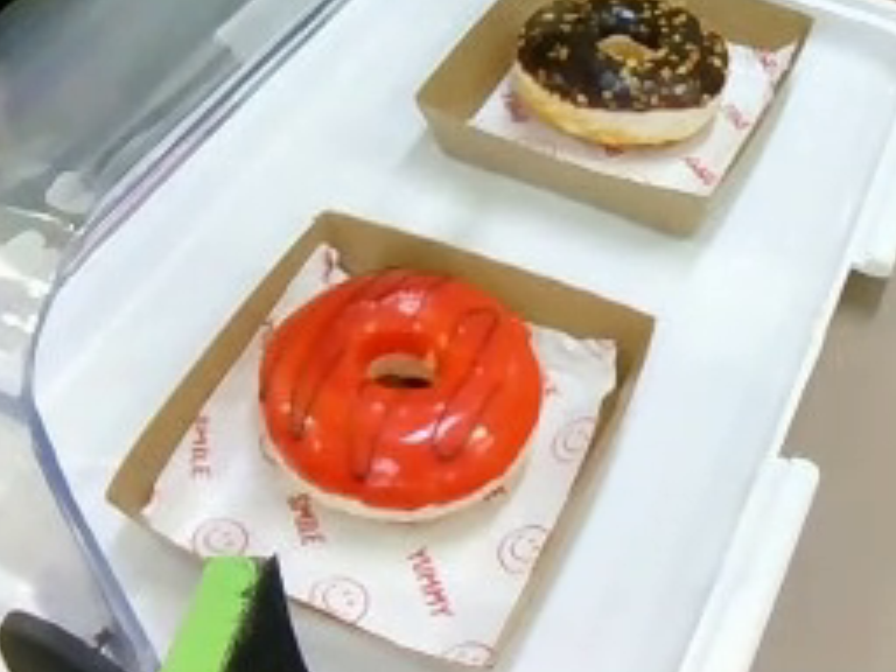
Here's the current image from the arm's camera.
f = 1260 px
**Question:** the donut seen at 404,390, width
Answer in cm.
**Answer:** About 9.0 cm

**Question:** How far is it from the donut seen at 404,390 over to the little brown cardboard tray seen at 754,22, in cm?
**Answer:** About 27.5 cm

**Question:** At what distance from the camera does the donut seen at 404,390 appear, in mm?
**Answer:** About 405 mm

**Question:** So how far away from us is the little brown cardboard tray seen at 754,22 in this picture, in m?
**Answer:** About 0.586 m

